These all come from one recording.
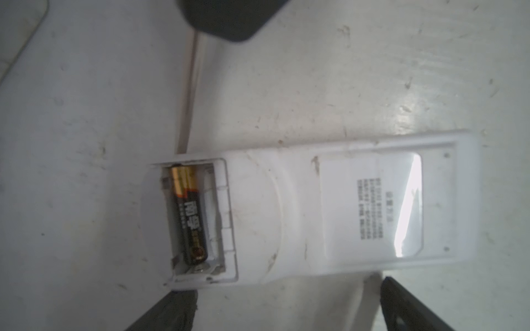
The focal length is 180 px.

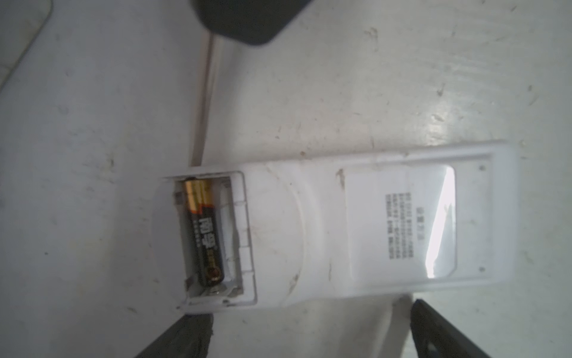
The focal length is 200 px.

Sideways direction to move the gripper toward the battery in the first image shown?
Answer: Left
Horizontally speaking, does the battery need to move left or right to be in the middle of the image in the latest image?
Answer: Right
